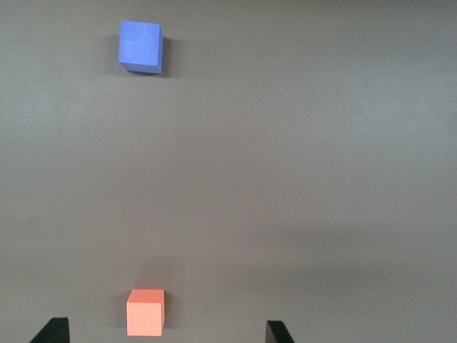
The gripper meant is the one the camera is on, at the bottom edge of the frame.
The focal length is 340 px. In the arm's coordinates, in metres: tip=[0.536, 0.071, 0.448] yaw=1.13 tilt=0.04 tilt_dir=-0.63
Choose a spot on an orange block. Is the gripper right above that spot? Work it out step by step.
Orange block: at (144, 303)
Spot straight below the gripper: (186, 199)
Offset right in the image: about -0.073 m
Offset up in the image: about -0.175 m
Image right, in the arm's axes = (cos(yaw), sin(yaw)) = (cos(1.13), sin(1.13)) = (0.427, 0.904)
Image up, in the arm's axes = (-sin(yaw), cos(yaw)) = (-0.904, 0.427)
Move = offset right * image right + offset up * image up = -0.073 * (0.427, 0.904) + (-0.175) * (-0.904, 0.427) = (0.127, -0.141) m
Goal = tip + move = (0.536, 0.071) + (0.127, -0.141) = (0.663, -0.070) m
Length of the move = sqrt(0.127^2 + (-0.141)^2) = 0.190 m
Lined up (within 0.02 m)? 0.190 >= 0.02, so no
